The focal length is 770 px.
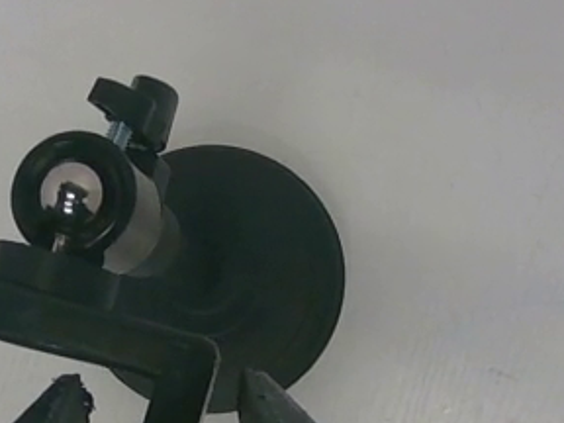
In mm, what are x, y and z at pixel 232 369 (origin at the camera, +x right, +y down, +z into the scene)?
(-20, 64, 305)

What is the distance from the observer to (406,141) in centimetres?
33.2

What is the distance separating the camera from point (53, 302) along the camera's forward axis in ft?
0.449

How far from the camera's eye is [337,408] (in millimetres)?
311

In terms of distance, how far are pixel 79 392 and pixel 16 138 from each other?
239 mm

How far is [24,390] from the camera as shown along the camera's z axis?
32.1 cm

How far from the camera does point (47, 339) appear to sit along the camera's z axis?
0.135 m

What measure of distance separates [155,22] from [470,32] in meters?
0.135

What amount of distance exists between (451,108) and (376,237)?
0.061m

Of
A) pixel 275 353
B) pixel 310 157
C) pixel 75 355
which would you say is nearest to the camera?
pixel 75 355

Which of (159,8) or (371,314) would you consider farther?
(159,8)

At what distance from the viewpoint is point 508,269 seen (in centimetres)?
31.9

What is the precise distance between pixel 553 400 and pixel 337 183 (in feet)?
0.396

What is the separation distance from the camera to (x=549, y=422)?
1.003 feet

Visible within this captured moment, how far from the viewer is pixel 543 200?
0.324 metres

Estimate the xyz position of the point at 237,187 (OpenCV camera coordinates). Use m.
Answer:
(-0.019, -0.010, 0.319)

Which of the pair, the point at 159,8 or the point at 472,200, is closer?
the point at 472,200

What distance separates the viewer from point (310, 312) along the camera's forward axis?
1.007 ft

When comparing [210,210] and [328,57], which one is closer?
[210,210]

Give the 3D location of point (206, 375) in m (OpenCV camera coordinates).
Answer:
(-0.014, 0.030, 0.136)

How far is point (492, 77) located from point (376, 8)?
56 mm

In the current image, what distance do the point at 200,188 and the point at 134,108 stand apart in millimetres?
153

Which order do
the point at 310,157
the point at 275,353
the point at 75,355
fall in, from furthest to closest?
the point at 310,157 → the point at 275,353 → the point at 75,355
